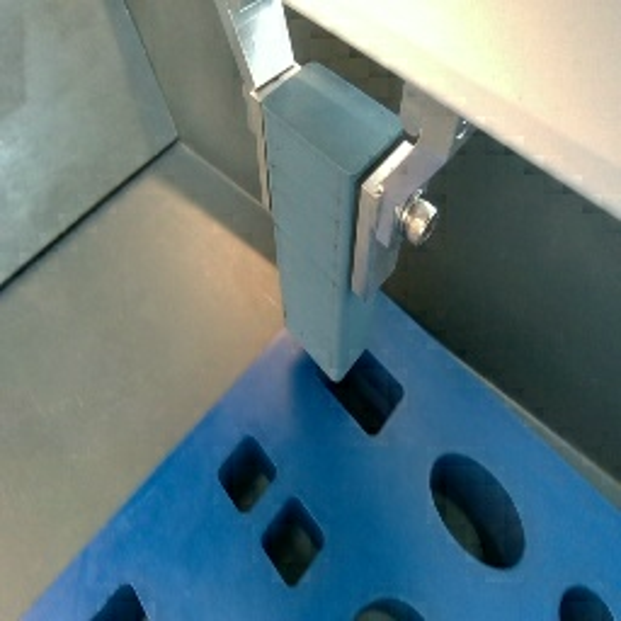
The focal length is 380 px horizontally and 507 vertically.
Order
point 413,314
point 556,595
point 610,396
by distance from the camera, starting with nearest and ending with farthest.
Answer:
1. point 556,595
2. point 610,396
3. point 413,314

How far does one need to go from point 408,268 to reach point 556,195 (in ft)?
0.328

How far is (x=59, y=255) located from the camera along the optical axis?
0.320m

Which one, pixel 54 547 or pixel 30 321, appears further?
pixel 30 321

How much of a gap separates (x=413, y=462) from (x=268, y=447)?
0.072 metres

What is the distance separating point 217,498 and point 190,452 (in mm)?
23

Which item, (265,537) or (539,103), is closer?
(539,103)

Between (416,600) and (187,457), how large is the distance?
0.381 ft

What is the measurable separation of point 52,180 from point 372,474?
322mm

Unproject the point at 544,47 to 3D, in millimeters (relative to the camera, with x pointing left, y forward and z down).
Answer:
(-40, 62, -33)

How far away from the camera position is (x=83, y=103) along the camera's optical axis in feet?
1.111

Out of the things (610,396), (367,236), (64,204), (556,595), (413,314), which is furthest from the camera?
(64,204)

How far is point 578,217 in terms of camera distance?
191 millimetres

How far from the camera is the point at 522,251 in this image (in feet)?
0.704

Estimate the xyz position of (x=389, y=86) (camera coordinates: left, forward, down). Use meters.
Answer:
(-0.051, 0.224, -0.100)

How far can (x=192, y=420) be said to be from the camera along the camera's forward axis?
25.1cm

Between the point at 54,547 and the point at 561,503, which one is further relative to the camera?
the point at 54,547

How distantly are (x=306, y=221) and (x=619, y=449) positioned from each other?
0.719 ft

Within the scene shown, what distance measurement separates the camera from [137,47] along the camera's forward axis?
363 mm

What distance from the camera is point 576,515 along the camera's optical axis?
171 mm

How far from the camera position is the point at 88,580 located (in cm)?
16.6

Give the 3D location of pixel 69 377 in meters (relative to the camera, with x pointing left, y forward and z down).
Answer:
(0.167, 0.268, 0.036)

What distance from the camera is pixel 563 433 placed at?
0.775ft
